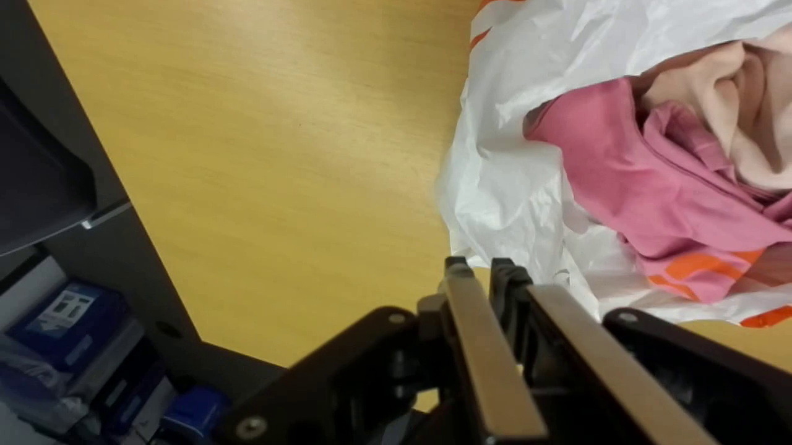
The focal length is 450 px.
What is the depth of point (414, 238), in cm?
54.7
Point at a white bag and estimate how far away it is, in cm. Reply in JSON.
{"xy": [554, 45], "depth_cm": 25.5}
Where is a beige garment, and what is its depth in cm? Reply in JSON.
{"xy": [732, 85], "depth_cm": 23.7}
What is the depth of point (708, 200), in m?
0.260
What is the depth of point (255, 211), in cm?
60.8
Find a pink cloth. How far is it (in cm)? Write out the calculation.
Position in the image: (650, 177)
Endpoints: (611, 227), (711, 134)
Span in the image = √((711 - 611)² + (227 - 134)²) = 137 px
Real span ≈ 8.5 cm
Depth = focal length · real span / span in the image = 450 · 8.5 / 137 = 27.9 cm
